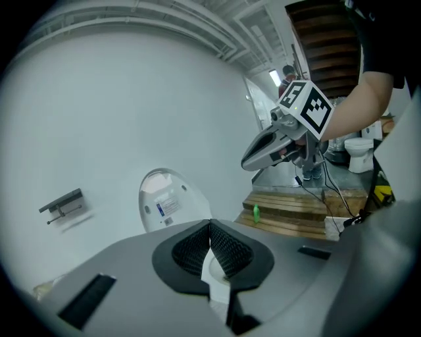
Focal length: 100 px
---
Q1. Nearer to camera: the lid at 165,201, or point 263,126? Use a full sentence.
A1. Comparing the lid at 165,201 with point 263,126, the nearer to the camera is the lid at 165,201.

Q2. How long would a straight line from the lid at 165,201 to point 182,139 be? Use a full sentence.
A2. The estimated distance from point 182,139 to the lid at 165,201 is 19.4 inches.

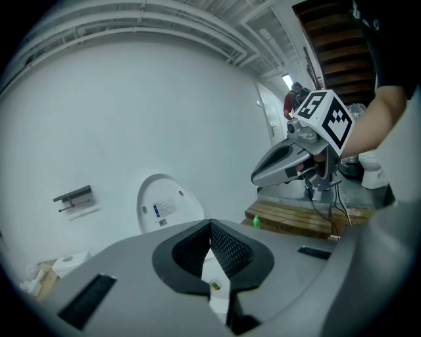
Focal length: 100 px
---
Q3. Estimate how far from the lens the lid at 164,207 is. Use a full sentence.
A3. The range from the camera to the lid at 164,207 is 24.7 inches.

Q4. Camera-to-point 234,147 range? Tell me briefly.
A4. In camera coordinates, point 234,147 has a depth of 46.8 inches.

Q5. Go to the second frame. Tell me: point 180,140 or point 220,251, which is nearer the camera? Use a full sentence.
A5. Of point 220,251 and point 180,140, the one nearer the lens is point 220,251.

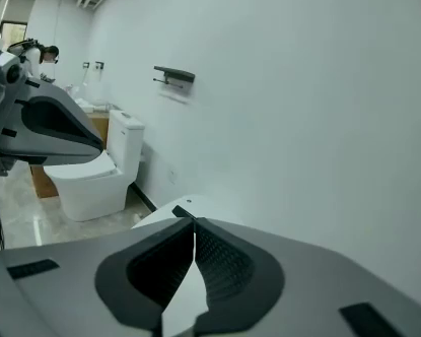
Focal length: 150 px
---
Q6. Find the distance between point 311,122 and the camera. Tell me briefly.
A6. The depth at point 311,122 is 21.6 inches.

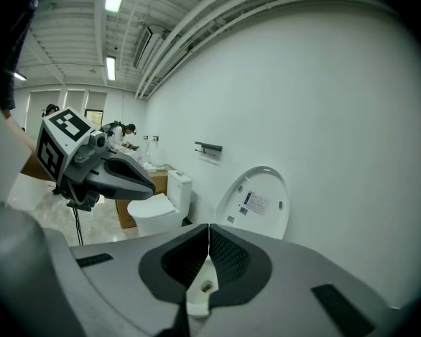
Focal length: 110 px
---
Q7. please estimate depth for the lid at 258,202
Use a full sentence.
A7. The lid at 258,202 lies at roughly 25.0 inches from the camera.

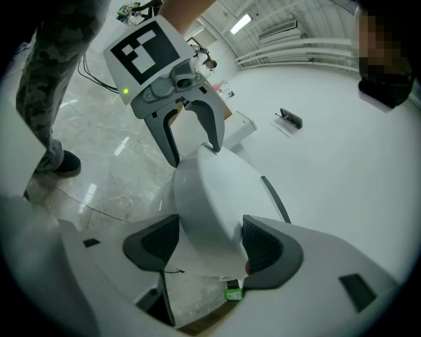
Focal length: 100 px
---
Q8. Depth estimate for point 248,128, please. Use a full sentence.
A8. Seen from the camera, point 248,128 lies at a depth of 33.6 inches.

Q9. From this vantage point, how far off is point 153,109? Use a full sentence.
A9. In this image, the depth of point 153,109 is roughly 4.5 inches.

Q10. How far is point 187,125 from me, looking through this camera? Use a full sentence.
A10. The estimated depth of point 187,125 from the camera is 31.3 inches.

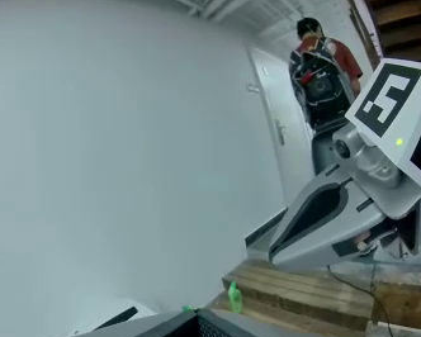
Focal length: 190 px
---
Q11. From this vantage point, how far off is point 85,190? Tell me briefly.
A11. Point 85,190 has a depth from the camera of 34.8 inches.

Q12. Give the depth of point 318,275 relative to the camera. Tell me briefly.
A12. The distance between the lens and point 318,275 is 42.4 inches.

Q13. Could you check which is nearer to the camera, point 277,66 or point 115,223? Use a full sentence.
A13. For point 277,66 versus point 115,223, closer to the camera is point 115,223.

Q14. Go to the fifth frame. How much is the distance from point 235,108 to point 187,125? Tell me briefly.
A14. Between point 235,108 and point 187,125, the distance is 51.2 inches.

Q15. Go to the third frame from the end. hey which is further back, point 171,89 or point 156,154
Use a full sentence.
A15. As for point 171,89 and point 156,154, the farther away is point 156,154.

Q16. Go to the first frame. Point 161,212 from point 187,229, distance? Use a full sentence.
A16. A string stretched from point 161,212 to point 187,229 would measure 22.1 inches.

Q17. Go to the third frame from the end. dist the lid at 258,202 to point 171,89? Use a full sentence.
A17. Measured point to point, the lid at 258,202 and point 171,89 are 98.7 inches apart.

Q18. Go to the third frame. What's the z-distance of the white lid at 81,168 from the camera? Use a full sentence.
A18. The z-distance from the camera to the white lid at 81,168 is 31.0 inches.

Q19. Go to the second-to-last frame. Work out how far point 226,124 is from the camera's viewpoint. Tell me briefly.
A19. The camera sees point 226,124 at a depth of 40.0 inches.

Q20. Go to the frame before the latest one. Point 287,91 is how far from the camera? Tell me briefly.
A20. Point 287,91 lies at roughly 39.4 inches from the camera.

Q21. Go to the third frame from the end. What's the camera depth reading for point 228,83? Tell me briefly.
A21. From the lens, point 228,83 is about 35.7 inches away.

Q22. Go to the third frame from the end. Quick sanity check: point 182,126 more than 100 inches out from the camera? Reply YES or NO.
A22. NO

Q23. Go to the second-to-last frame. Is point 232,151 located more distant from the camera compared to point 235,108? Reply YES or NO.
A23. NO

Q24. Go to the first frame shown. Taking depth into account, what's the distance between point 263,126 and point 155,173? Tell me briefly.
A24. As the crow flies, point 263,126 to point 155,173 is 99.7 inches.

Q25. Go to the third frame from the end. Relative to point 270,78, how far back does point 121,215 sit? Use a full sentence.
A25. Relative to the camera, point 121,215 is deeper than point 270,78 by 14.7 inches.

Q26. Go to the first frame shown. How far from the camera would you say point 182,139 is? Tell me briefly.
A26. Point 182,139 sits 30.4 inches from the camera.

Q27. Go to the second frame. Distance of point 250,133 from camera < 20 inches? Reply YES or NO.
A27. NO

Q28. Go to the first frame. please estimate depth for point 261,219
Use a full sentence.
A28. The distance between the camera and point 261,219 comes out to 41.9 inches.

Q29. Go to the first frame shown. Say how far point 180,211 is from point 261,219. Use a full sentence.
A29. The actual distance between point 180,211 and point 261,219 is close to 39.7 inches.

